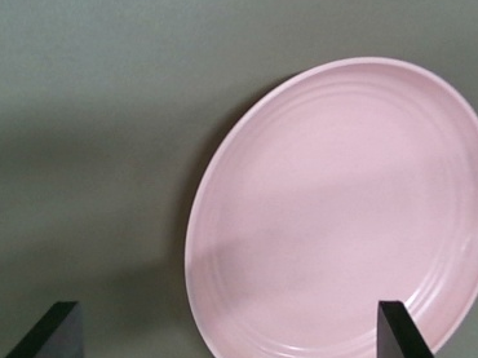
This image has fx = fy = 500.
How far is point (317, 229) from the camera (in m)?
0.29
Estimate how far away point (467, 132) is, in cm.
30.0
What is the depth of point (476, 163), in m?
0.31
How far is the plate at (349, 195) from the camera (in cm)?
27.5
